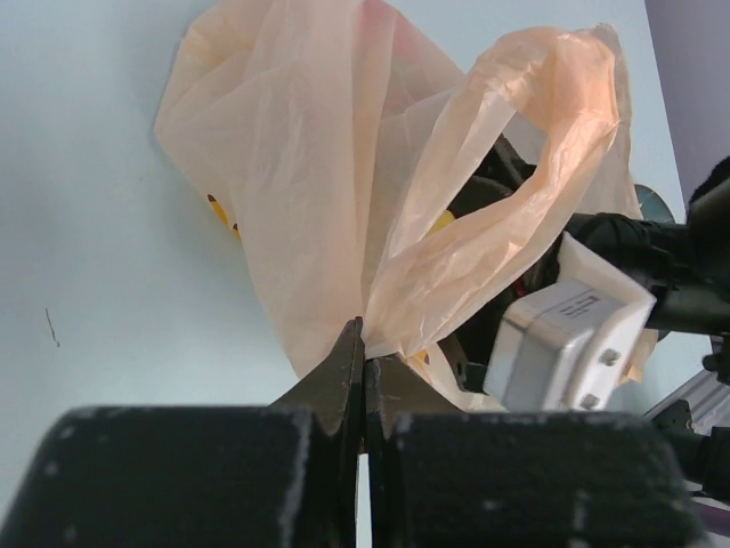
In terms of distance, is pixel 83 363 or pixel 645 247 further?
pixel 83 363

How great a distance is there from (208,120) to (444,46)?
28.6 cm

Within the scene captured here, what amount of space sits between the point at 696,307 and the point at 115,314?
33.7 cm

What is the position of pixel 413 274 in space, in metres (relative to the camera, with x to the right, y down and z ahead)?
(0.014, 0.000, 0.137)

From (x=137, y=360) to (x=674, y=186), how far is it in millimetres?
805

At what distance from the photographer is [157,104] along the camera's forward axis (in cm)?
32.2

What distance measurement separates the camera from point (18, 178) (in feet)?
0.91

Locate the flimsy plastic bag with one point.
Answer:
[332, 171]

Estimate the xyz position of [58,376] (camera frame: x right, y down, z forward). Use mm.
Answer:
(-196, 65, 279)

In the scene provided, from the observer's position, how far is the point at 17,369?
0.878 ft

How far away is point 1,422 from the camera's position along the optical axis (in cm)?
26.1

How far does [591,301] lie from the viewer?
6.03 inches

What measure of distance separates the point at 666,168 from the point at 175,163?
73.7 centimetres

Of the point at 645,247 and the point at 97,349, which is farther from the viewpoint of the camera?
the point at 97,349

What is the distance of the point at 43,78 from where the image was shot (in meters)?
0.29

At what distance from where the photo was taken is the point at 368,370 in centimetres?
10.2

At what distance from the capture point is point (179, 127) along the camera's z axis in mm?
306

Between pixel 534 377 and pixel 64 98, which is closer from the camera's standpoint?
pixel 534 377
